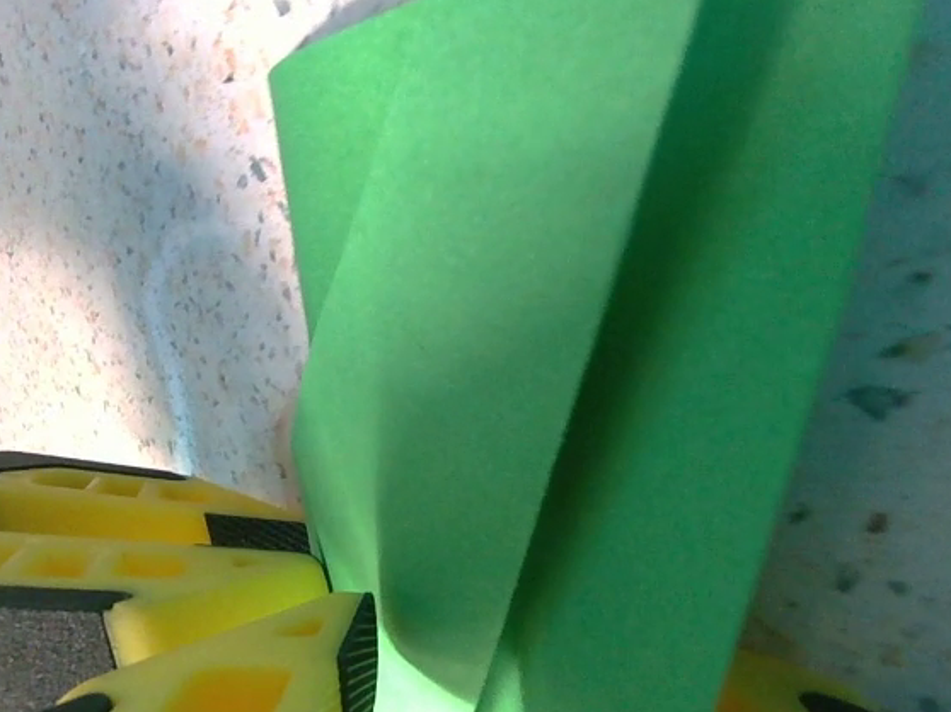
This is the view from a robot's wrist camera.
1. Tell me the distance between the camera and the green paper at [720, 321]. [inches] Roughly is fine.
2 in
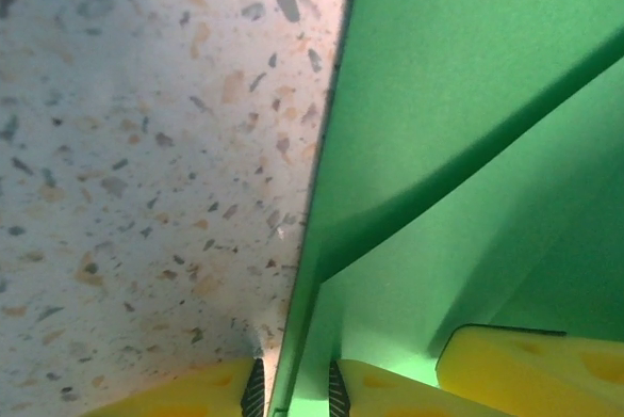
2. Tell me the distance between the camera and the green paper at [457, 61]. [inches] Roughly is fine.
3 in
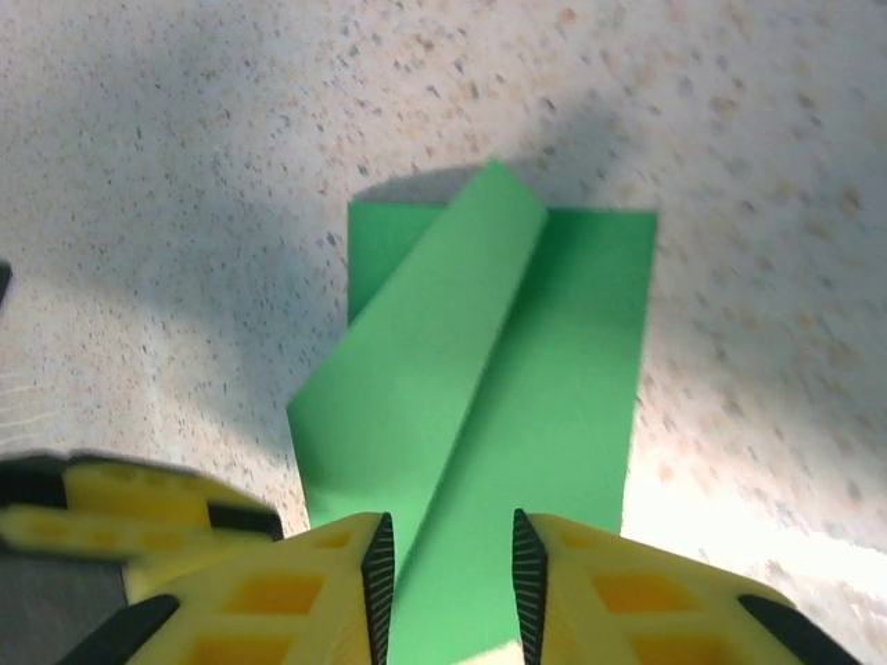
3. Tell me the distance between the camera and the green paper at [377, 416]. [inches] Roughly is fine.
6 in
